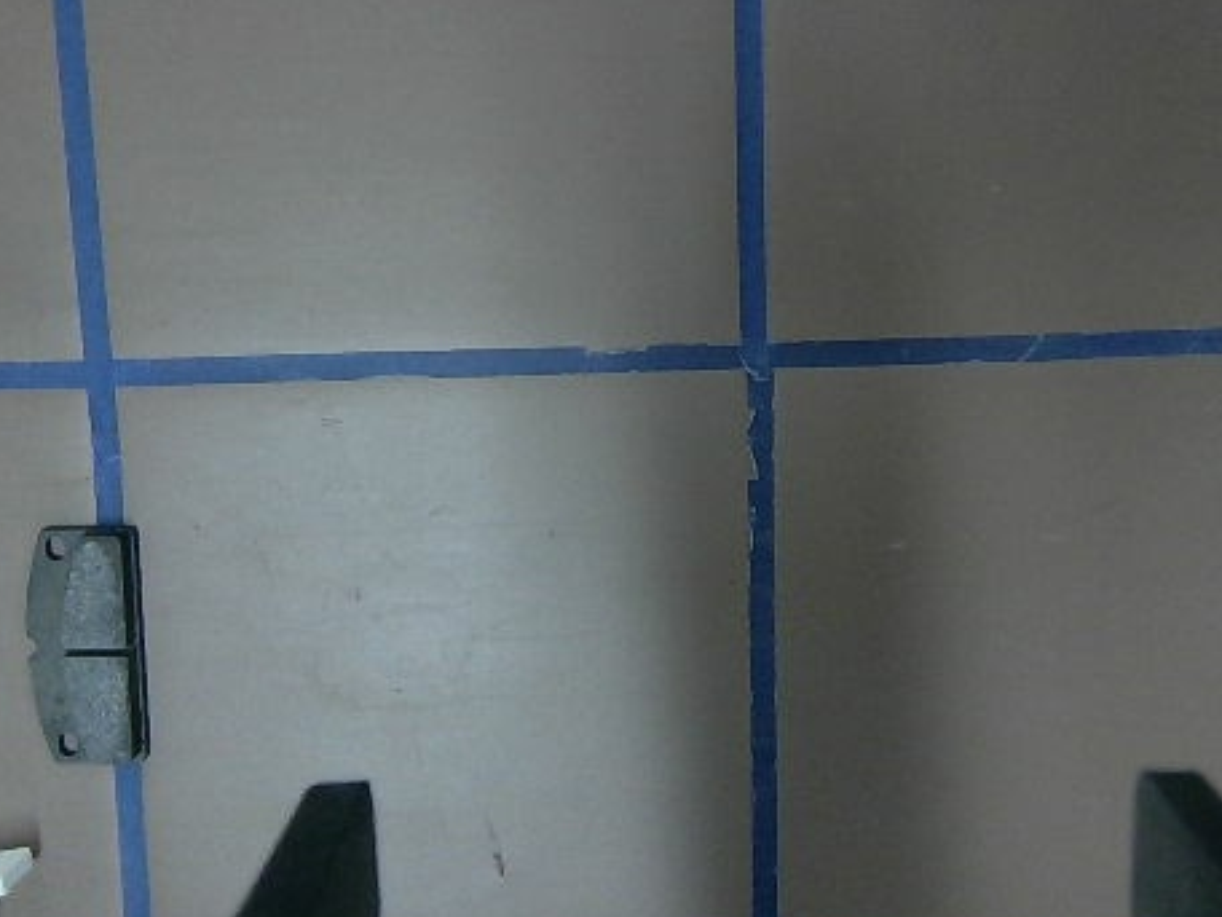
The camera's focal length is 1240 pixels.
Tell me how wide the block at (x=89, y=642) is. 1.7in
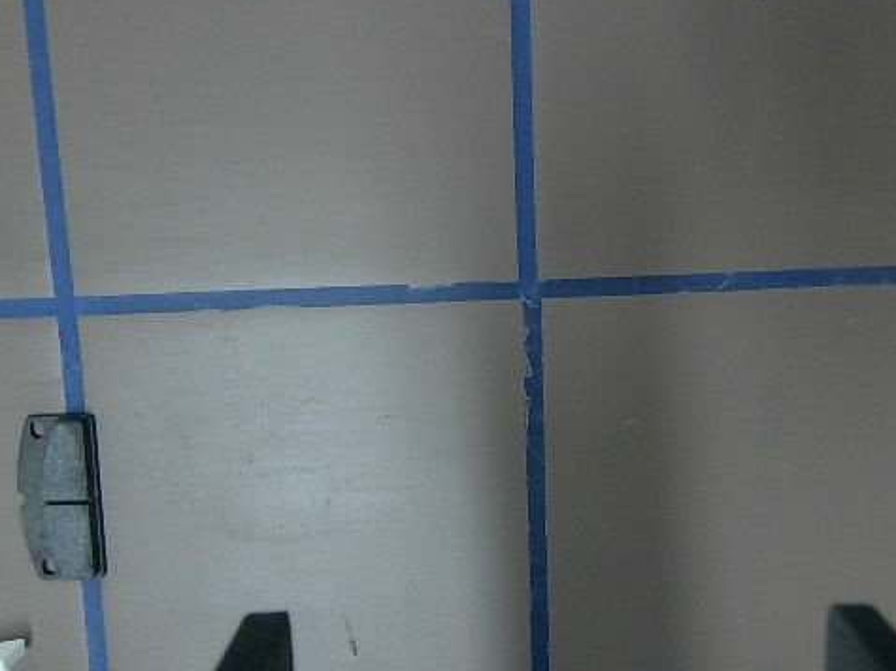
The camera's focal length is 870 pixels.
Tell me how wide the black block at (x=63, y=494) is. 1.7in
